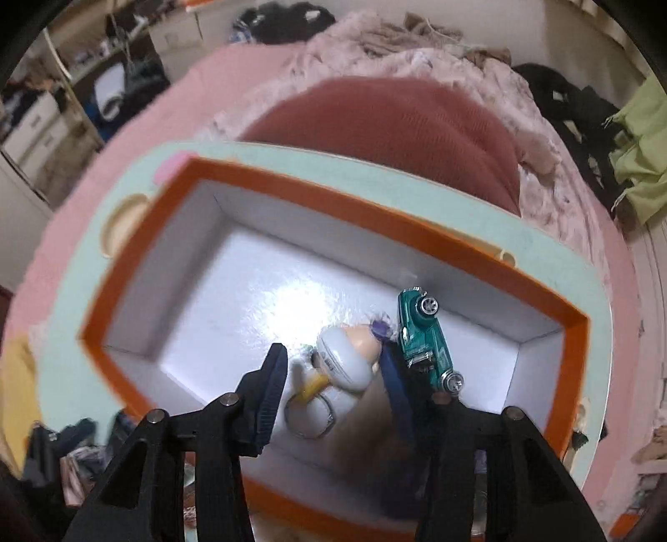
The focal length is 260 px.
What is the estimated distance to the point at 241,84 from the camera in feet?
1.818

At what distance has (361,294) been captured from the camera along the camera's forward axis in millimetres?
155

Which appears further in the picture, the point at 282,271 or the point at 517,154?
the point at 517,154

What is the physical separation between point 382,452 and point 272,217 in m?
0.150

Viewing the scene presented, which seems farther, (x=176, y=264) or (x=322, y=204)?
(x=176, y=264)

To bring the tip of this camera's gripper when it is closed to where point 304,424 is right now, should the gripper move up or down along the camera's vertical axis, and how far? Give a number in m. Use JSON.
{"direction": "down", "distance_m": 0.042}

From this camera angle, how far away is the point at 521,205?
0.358m

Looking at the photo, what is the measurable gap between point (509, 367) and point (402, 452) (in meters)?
0.088

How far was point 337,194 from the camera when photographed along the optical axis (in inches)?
4.23

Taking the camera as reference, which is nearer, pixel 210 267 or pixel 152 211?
pixel 152 211

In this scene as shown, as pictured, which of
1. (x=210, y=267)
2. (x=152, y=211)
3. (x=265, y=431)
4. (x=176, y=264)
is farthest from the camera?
(x=210, y=267)

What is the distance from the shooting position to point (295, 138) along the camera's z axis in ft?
0.680

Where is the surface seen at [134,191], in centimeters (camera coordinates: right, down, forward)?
(-21.3, -9.9, 20.0)

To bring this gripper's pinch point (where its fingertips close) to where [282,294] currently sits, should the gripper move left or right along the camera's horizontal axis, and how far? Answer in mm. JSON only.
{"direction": "left", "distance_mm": 33}

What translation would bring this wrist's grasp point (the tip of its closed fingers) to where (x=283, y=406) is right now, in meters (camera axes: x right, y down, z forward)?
(-0.030, 0.033, 0.003)

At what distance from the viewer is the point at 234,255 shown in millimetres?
167

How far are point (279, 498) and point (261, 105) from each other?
2.063ft

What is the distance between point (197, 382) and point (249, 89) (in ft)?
2.427

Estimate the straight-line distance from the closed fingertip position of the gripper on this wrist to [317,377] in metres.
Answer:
0.018

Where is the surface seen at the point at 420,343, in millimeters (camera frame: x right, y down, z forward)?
(45, 31, 126)

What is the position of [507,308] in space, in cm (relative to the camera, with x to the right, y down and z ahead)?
(9.6, 1.4, 11.9)

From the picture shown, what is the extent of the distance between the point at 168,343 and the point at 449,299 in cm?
18.1

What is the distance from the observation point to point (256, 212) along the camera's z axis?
147mm

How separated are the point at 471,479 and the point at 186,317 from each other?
0.172 metres

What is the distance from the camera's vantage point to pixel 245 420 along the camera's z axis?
0.224 ft

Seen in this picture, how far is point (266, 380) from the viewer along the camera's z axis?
0.086 m

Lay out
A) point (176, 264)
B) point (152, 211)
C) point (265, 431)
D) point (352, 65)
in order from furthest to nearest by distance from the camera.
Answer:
1. point (352, 65)
2. point (176, 264)
3. point (152, 211)
4. point (265, 431)
